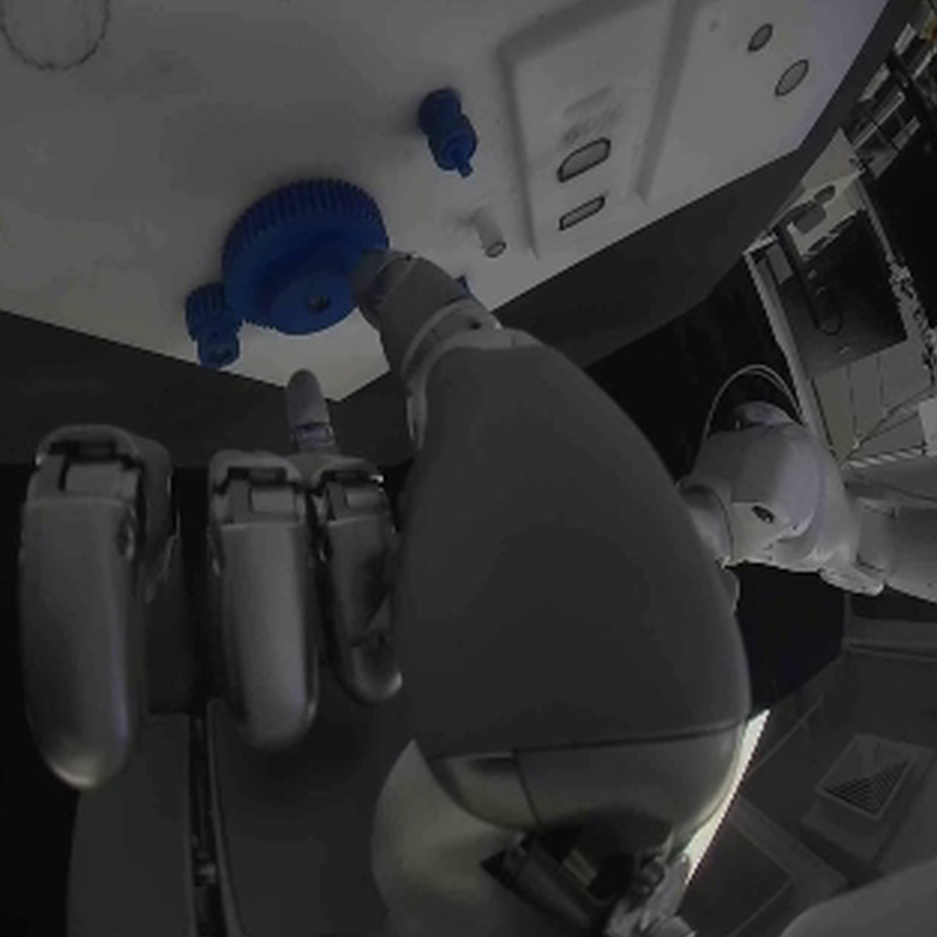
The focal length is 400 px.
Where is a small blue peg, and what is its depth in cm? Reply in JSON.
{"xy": [444, 133], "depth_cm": 10.3}
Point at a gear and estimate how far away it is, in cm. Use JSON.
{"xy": [303, 249], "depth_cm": 12.0}
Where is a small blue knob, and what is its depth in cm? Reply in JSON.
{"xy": [214, 324], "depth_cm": 13.3}
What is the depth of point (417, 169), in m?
0.129
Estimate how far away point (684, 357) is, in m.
1.126
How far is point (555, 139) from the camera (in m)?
0.125
